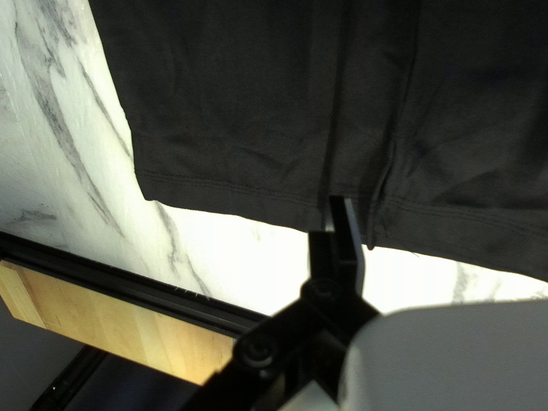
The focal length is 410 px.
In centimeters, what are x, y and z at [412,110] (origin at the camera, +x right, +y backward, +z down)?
(6.0, -17.7, -4.1)

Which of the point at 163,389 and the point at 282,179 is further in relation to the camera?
the point at 163,389

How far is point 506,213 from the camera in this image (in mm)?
188

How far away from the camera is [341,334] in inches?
3.53

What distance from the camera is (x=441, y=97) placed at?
6.69 inches

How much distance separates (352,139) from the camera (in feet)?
0.643

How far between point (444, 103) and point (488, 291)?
0.113m

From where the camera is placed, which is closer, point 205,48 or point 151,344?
point 205,48

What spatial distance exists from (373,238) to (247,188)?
76 millimetres

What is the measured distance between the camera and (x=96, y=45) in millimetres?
220

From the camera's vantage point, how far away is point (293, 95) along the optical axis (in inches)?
7.62

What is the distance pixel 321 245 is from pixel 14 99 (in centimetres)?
23.7

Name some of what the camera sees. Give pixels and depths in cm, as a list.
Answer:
- dark rail (117, 281): 33.4 cm

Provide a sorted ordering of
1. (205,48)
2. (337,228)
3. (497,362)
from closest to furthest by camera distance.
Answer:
(497,362)
(337,228)
(205,48)

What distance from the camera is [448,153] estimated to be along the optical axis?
7.19 inches

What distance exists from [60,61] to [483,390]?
0.254 meters

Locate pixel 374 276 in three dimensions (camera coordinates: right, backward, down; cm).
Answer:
(6.1, -24.4, 4.3)

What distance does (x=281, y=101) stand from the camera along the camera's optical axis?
0.198m
